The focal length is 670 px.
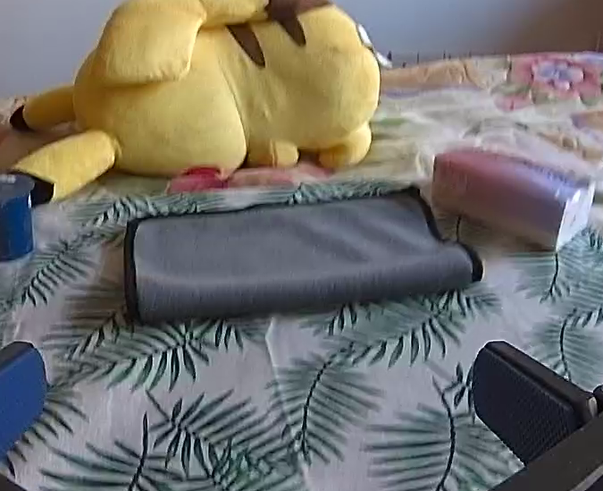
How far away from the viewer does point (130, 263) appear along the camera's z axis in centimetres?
54.3

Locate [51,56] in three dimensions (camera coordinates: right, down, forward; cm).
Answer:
(-67.7, -50.6, 166.3)

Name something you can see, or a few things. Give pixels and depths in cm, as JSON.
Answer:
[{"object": "pink-and-white tissue pack", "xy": [514, 197], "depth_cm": 61.3}, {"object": "palm-leaf sheet", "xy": [222, 431], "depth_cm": 40.4}, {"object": "small blue cup", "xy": [4, 215], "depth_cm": 54.5}, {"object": "grey towel", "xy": [295, 259], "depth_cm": 56.5}, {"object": "yellow Pikachu plush", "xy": [231, 88], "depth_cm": 76.6}]

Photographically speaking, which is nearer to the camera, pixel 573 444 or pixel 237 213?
pixel 573 444

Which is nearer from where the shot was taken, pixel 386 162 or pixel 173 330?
pixel 173 330

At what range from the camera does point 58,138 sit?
0.87 meters

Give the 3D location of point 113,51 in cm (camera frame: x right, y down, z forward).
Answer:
(-20.6, -21.2, 68.9)

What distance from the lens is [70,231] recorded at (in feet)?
2.04

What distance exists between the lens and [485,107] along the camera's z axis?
3.284ft

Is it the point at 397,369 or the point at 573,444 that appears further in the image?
the point at 397,369

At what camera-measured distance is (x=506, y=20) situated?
181.9 cm

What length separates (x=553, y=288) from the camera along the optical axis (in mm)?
551

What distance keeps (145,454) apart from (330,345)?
16.1cm

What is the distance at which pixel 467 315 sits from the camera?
1.695 ft

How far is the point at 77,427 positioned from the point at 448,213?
42.7 cm

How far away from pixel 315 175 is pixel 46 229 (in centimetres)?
32.9

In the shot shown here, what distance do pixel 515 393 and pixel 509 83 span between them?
105.2 cm

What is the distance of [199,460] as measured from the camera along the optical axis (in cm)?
38.2
